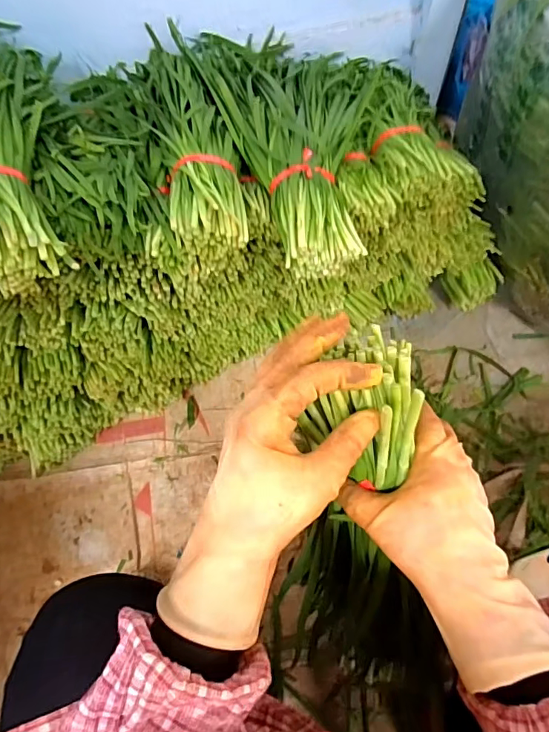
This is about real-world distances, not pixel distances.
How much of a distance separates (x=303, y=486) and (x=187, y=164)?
0.48m

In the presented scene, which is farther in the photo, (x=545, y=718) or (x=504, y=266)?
(x=504, y=266)

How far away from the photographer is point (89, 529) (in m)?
0.77

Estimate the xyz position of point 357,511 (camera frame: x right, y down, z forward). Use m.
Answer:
(0.059, 0.102, 0.326)

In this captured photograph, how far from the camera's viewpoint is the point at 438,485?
301 millimetres

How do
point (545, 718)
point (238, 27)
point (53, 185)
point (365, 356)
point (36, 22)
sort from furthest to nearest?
point (238, 27)
point (36, 22)
point (53, 185)
point (365, 356)
point (545, 718)

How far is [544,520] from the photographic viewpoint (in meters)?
0.73

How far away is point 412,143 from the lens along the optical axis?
696 mm

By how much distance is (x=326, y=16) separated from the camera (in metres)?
0.79

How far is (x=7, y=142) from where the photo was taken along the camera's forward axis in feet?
1.72

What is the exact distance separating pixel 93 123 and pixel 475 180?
0.58 metres

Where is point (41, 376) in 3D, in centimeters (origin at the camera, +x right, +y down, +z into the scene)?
(-34.7, 1.5, 69.3)

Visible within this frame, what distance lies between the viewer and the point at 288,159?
62.3 cm

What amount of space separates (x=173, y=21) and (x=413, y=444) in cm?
76.0

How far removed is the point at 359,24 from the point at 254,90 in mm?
277

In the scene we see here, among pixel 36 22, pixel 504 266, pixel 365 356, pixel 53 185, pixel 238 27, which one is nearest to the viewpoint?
pixel 365 356

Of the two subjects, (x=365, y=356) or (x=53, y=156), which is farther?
(x=53, y=156)

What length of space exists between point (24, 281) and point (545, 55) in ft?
2.29

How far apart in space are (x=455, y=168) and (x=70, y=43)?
0.63 meters

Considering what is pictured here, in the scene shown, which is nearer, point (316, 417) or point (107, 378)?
point (316, 417)

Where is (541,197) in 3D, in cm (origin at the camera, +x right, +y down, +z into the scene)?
(40.6, -25.6, 70.6)

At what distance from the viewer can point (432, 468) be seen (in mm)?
307

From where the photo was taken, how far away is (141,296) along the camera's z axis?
0.67 meters
